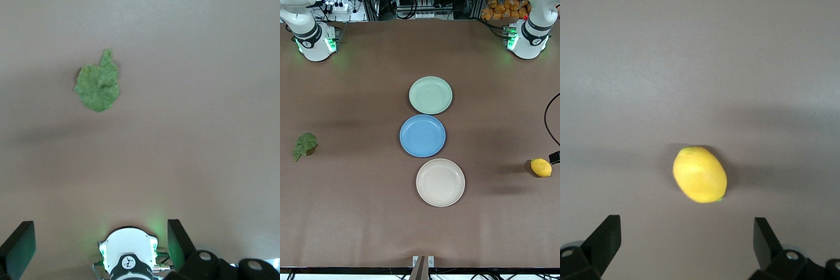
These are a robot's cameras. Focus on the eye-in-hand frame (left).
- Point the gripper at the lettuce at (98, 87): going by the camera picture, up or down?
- Up
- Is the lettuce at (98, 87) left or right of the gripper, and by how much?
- 2.7 cm left
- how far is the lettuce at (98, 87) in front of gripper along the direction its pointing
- 35.5 cm
